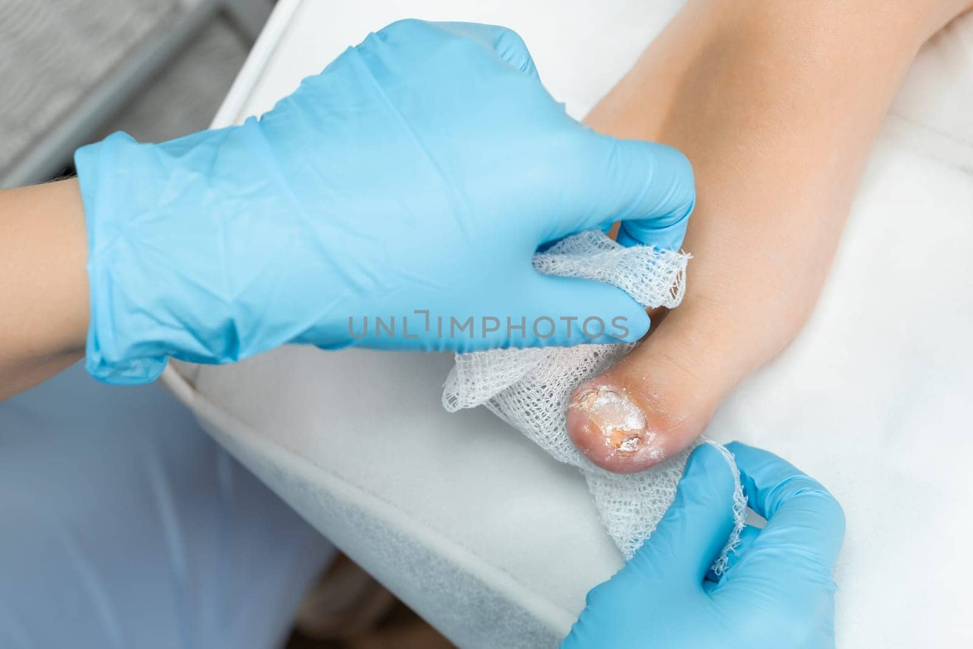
Q: In the real world, how wide is the folded gauze piece? I need it in metres.
A: It's about 0.078 m across.
Q: Any idea how wide the blue latex glove @ (367,215) is? I need it in metres.
A: It's about 0.079 m across.
Q: The folded gauze piece or the blue latex glove @ (367,215), farther from camera?
A: The folded gauze piece is more distant.
